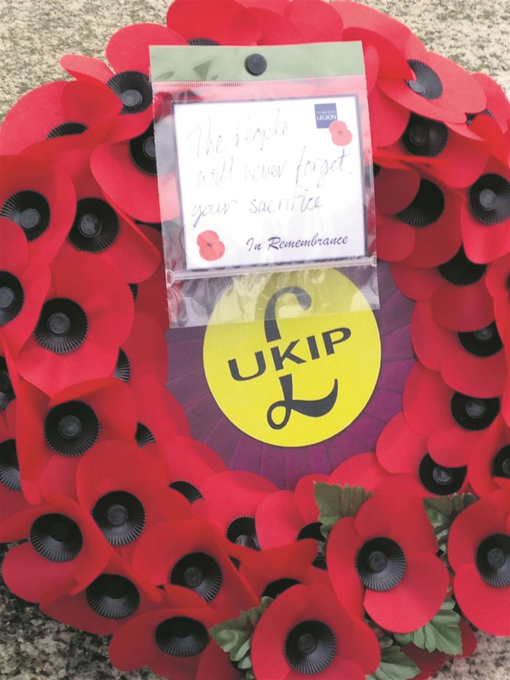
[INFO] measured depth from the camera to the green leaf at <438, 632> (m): 0.589
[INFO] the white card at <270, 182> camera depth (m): 0.598
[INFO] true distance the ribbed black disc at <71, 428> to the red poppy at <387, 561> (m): 0.197
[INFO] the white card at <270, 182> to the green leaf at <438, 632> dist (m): 0.277
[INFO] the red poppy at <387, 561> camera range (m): 0.593
